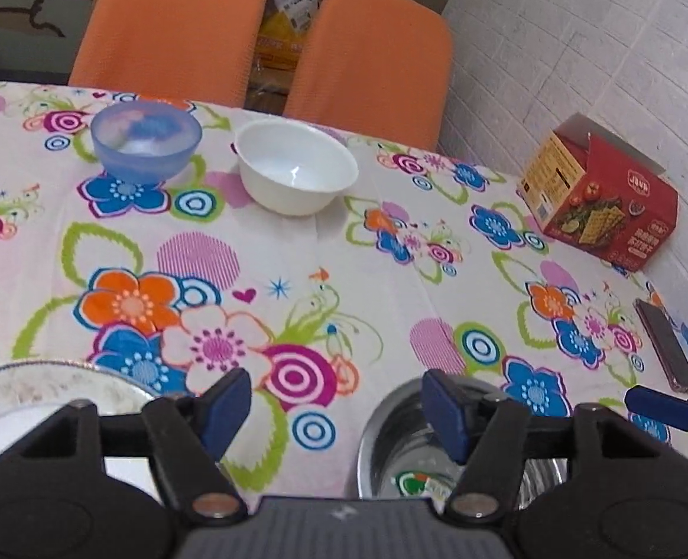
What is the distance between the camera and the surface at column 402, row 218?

46.5 cm

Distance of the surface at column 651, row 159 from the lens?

57.4 cm

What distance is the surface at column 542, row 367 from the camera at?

38.4 cm

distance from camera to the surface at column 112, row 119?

34.3 cm

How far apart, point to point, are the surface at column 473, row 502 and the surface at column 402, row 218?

41.8 cm

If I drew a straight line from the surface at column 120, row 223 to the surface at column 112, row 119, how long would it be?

11.0 cm

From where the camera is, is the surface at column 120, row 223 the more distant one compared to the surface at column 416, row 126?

No

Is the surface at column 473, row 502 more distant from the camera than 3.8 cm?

Yes

